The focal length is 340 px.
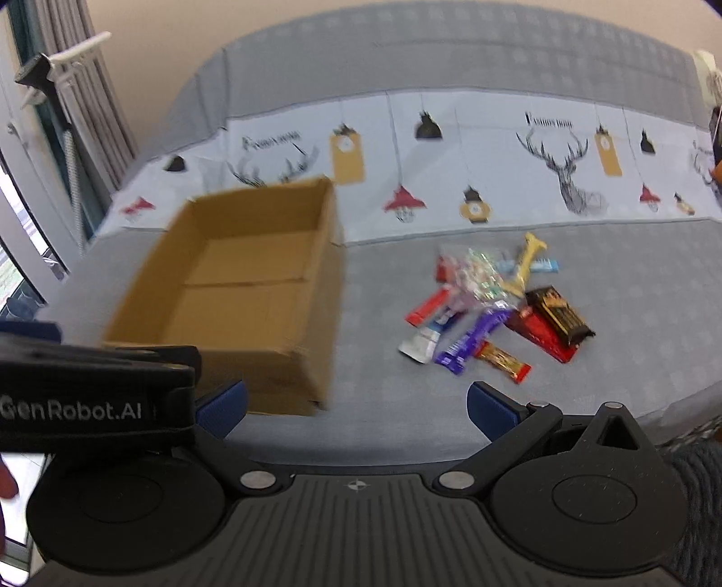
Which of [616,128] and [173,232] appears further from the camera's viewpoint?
[616,128]

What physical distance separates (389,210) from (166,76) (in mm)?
870

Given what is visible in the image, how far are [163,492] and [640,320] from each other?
1.928 ft

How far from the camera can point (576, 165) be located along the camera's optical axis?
0.584m

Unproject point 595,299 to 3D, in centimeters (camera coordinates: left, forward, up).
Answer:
(-37.2, 43.8, 0.9)

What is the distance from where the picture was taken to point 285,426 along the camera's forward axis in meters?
0.397

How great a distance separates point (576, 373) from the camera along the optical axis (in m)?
0.369

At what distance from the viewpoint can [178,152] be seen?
2.151 feet

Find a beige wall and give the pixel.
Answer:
(252, 11)

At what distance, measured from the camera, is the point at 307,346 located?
0.345 metres

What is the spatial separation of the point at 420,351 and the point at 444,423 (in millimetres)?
102

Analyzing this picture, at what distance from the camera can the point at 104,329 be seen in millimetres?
368

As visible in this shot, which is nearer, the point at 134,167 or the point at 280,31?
the point at 280,31

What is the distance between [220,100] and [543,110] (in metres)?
0.745

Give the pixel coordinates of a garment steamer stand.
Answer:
[59,62]

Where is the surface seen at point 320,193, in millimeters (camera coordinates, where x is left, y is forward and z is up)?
(66, 547, 188)

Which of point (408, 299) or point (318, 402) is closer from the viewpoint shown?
point (318, 402)

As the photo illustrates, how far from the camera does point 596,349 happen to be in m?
0.384

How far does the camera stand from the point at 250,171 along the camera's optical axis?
2.108 ft
